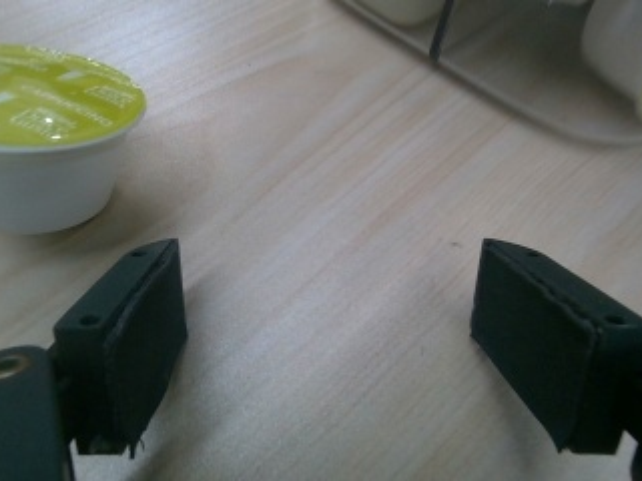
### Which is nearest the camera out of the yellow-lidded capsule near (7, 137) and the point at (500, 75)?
the yellow-lidded capsule near (7, 137)

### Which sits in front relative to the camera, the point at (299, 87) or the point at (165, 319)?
the point at (165, 319)

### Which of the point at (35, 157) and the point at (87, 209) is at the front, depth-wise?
the point at (35, 157)

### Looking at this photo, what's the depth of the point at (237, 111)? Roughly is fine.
14 centimetres

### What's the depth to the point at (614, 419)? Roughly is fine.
7 centimetres

